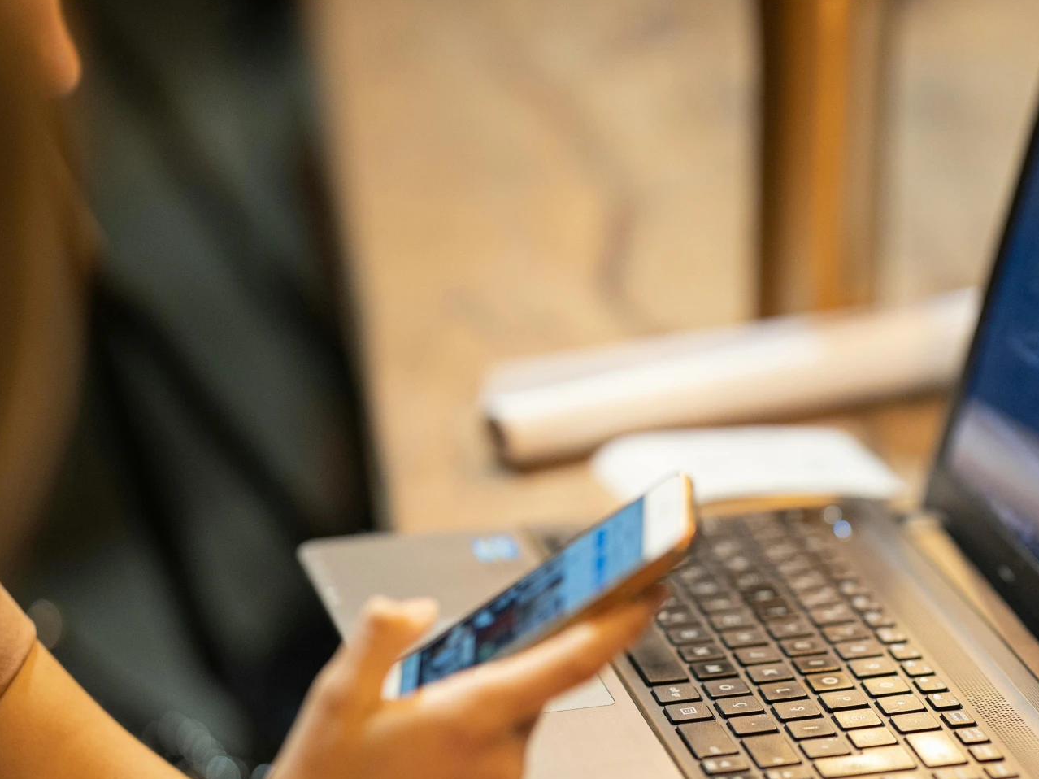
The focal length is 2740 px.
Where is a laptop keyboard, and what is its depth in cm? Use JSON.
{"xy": [820, 703], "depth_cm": 98.6}
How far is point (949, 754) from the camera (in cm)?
95.9
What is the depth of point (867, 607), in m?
1.057
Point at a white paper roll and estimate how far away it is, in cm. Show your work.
Pixel: (723, 377)
Edge pixels: (486, 415), (971, 335)
Span in pixels = √((971 - 486)² + (415 - 335)²) = 492 px
Actual span ≈ 23.2 cm
Distance = focal length × actual span / span in pixels = 2740 × 23.2 / 492 = 129.2 cm
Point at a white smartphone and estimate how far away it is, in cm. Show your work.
Pixel: (562, 587)
Edge pixels: (387, 694), (693, 507)
Span in pixels = √((693 - 387)² + (694 - 507)²) = 359 px
Actual span ≈ 12.0 cm
Distance = focal length × actual span / span in pixels = 2740 × 12.0 / 359 = 91.6 cm
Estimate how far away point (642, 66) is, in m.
1.750
